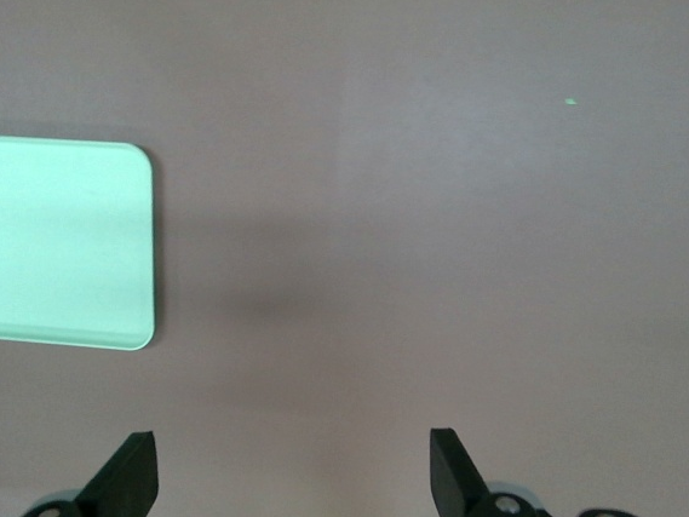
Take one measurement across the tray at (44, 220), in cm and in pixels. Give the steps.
True span ≈ 27.0 cm
Opposite edges: (37, 342), (49, 140)
Apparent span = √((49 − 37)² + (342 − 140)²) = 202 px
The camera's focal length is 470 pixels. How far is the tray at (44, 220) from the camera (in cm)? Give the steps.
Distance from the camera = focal length × true span ÷ apparent span = 470 × 27.0 ÷ 202 = 62.8 cm
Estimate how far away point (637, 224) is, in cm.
53.5
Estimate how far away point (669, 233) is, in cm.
53.4
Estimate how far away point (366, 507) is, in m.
0.647
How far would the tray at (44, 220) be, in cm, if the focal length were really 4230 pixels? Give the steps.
Distance from the camera = focal length × true span ÷ apparent span = 4230 × 27.0 ÷ 202 = 565.4 cm
